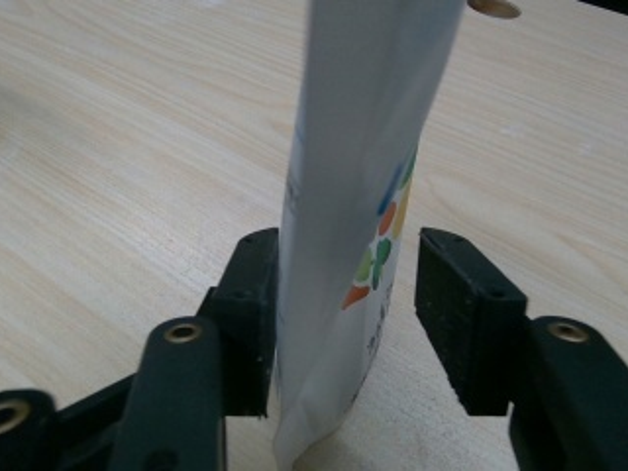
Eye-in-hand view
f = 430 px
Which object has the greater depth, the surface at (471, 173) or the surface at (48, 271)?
The surface at (471, 173).
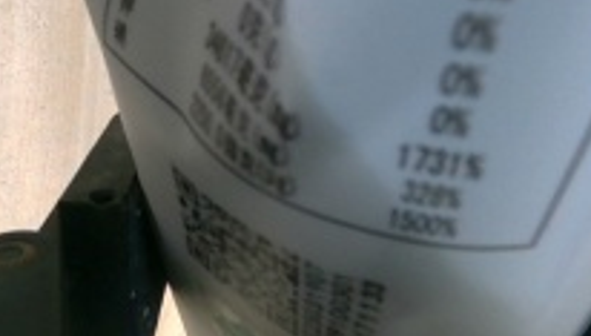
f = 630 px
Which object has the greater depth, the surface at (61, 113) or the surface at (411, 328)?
The surface at (61, 113).
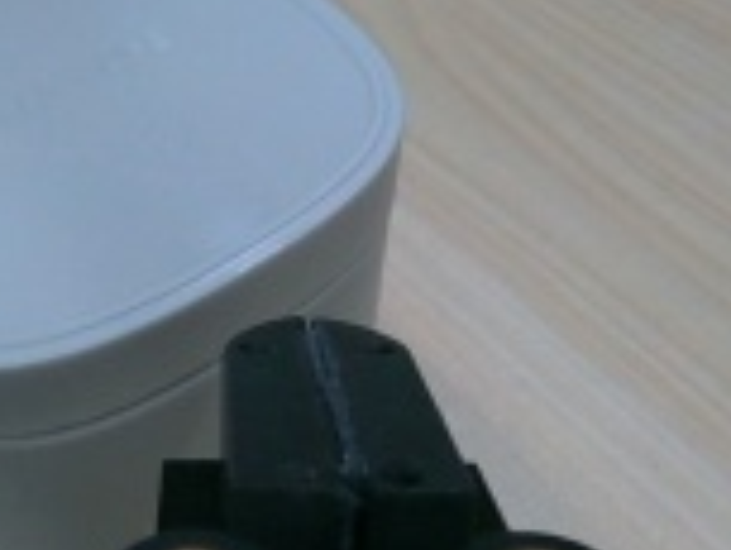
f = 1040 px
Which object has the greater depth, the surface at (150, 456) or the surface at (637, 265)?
The surface at (637, 265).
